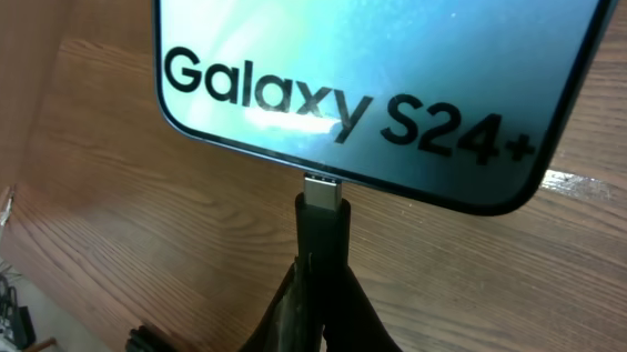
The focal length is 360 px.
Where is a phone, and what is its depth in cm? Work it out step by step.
Pixel: (380, 68)
Endpoints: (157, 83), (580, 83)
Apparent span = 580 - 157 = 423 px
Real span: about 7.6 cm
Distance = focal length * real span / apparent span = 360 * 7.6 / 423 = 6.5 cm
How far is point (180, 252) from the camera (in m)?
0.490
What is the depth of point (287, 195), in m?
0.431
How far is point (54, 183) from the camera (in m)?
0.627
